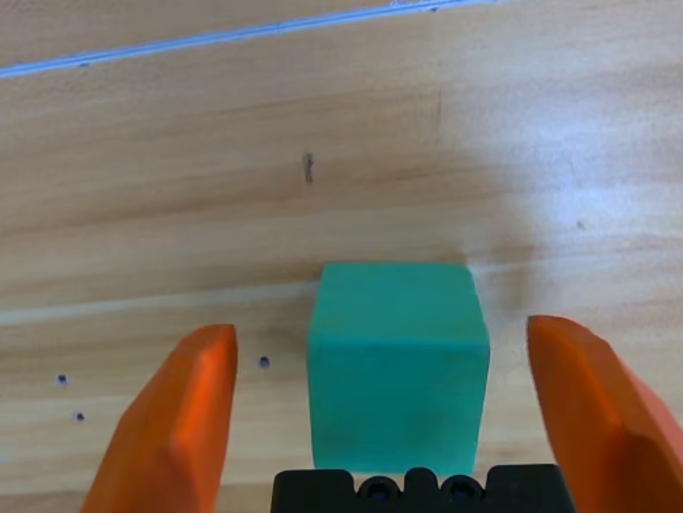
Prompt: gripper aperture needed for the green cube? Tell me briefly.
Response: Around 1.6 inches across.

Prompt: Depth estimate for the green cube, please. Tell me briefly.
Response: Close to 4.8 inches.

